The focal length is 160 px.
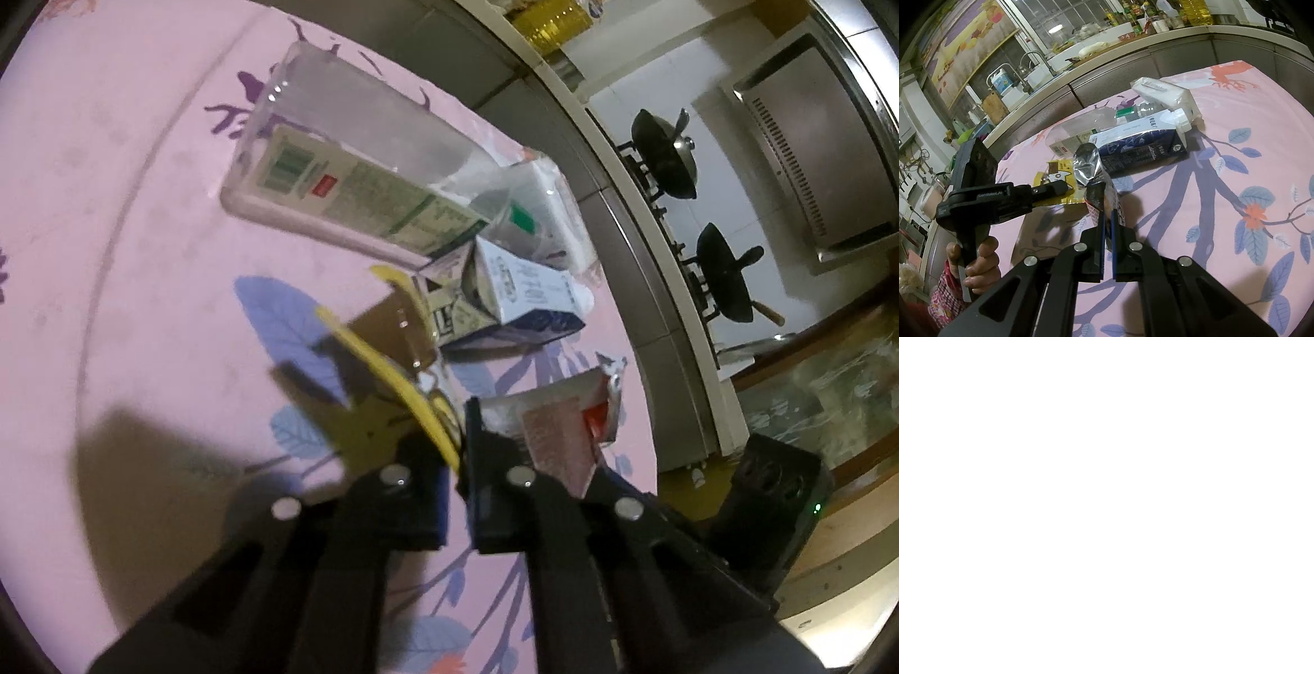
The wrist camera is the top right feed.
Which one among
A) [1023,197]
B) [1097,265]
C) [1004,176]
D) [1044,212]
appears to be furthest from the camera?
[1004,176]

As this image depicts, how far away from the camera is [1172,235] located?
0.142 meters

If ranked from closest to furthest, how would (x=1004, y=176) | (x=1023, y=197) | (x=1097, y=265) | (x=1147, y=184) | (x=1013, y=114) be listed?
(x=1097, y=265)
(x=1023, y=197)
(x=1147, y=184)
(x=1004, y=176)
(x=1013, y=114)

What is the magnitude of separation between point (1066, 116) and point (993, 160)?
0.534 m

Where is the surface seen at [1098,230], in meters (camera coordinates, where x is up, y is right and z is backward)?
(-0.035, -0.006, -0.102)

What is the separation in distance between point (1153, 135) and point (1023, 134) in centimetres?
71.6

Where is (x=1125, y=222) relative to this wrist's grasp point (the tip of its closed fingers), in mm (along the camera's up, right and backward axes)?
(-15, 20, -49)

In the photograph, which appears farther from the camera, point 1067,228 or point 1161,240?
point 1067,228

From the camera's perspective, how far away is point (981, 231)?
133mm

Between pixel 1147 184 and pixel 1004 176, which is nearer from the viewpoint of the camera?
pixel 1147 184

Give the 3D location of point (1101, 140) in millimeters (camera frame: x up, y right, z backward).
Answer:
(49, -9, -207)

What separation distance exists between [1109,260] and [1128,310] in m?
0.061

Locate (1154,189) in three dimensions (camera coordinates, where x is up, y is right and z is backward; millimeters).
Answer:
(-15, 55, -183)

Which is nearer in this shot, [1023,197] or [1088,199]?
[1088,199]

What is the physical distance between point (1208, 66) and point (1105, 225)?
2.929 feet

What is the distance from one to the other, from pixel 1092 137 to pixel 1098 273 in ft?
0.608

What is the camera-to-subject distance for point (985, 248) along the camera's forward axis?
0.438 ft

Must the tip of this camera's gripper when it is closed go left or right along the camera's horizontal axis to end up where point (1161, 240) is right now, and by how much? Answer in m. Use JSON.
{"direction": "right", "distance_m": 0.053}

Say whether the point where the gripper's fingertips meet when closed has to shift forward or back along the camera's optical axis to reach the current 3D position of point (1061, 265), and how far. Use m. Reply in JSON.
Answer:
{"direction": "back", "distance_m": 0.062}

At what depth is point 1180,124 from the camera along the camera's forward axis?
15.7 cm

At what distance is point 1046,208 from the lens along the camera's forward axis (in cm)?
26.0

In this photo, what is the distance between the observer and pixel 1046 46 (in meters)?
0.809

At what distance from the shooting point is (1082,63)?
0.542 metres

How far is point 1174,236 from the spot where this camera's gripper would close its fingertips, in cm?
7.0

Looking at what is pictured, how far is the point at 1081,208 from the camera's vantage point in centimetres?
22.1

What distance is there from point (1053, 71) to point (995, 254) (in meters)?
1.047

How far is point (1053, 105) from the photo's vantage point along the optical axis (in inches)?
24.50
